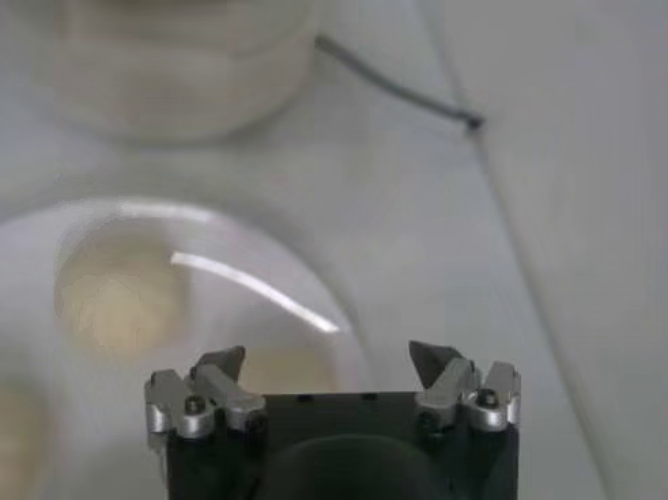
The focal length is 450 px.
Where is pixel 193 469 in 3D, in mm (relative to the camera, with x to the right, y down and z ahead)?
(-42, 66, 132)

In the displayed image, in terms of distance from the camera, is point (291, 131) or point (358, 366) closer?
point (358, 366)

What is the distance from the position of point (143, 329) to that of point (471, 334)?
0.259 metres

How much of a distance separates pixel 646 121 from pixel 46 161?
44.4 centimetres

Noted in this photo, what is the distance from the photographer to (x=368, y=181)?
1.364 feet

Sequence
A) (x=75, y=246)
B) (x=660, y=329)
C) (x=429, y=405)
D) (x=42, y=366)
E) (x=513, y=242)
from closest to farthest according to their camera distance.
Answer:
(x=429, y=405)
(x=42, y=366)
(x=75, y=246)
(x=660, y=329)
(x=513, y=242)

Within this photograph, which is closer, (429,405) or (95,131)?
(429,405)

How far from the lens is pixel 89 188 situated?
1.096 ft

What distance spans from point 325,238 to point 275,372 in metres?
0.121

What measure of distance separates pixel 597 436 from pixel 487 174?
25.8 centimetres

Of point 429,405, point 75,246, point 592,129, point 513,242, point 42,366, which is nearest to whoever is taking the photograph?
point 429,405

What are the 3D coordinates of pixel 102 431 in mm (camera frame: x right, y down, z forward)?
(-143, 112, 269)

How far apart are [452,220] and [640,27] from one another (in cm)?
19.6

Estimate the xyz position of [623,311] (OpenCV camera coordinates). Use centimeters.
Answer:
(22.7, 4.9, 35.7)

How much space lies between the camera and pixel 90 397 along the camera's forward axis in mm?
274

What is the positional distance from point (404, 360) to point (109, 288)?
0.732 feet

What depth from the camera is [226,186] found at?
37.0 cm

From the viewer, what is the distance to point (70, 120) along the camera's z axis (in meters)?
0.353

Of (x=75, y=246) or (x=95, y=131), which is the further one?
(x=95, y=131)

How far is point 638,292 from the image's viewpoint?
1.129 feet

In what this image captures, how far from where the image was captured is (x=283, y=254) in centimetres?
33.2

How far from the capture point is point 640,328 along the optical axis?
0.346m

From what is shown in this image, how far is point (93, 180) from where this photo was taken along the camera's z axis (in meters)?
0.338
